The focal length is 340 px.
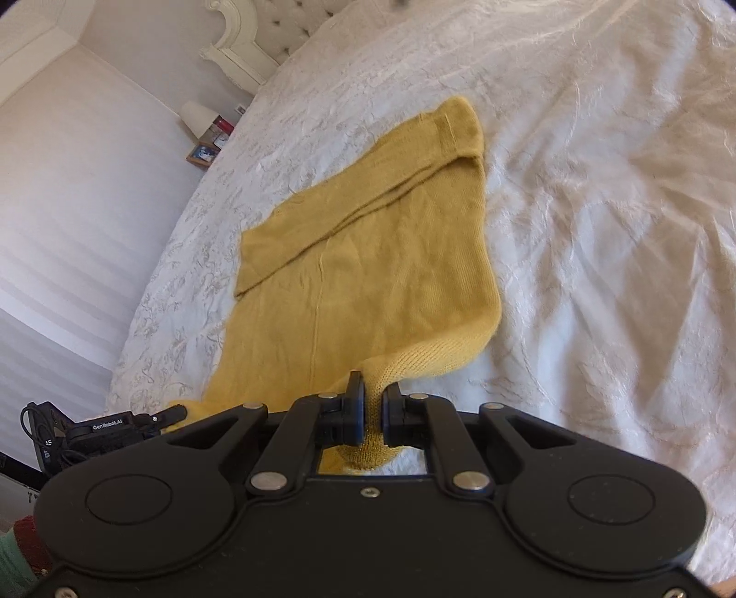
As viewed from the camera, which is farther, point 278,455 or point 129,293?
point 129,293

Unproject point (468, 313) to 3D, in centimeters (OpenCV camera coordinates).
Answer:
(6.7, 0.8, 23.6)

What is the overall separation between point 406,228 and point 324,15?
5.569 feet

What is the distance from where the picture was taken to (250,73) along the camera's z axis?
62.09 inches

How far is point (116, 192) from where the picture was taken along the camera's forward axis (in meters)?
1.43

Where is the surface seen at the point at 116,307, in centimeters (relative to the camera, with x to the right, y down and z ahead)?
(-127.9, 3.2, 135.1)

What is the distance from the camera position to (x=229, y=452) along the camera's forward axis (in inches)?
2.51

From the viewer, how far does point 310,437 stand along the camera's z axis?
73 millimetres

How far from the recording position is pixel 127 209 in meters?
1.48

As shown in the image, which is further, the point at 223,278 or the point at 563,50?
the point at 223,278

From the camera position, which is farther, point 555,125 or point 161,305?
point 161,305

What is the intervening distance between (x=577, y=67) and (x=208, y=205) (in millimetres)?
1066

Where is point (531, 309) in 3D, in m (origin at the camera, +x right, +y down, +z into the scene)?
(0.109, 0.005, 0.217)

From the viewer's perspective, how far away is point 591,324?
7.45 inches

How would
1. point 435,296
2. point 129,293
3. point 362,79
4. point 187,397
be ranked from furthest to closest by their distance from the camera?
point 129,293 > point 362,79 > point 187,397 > point 435,296

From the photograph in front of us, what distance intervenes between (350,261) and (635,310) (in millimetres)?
278

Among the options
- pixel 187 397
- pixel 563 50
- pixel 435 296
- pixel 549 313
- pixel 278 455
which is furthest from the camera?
pixel 187 397

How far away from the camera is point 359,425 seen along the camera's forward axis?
9.7 centimetres

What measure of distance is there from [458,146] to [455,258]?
6.48 inches

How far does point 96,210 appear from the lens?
52.08 inches

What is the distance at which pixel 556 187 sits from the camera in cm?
24.7

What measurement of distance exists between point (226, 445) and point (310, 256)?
14.71 inches

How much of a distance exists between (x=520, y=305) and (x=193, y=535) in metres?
0.23
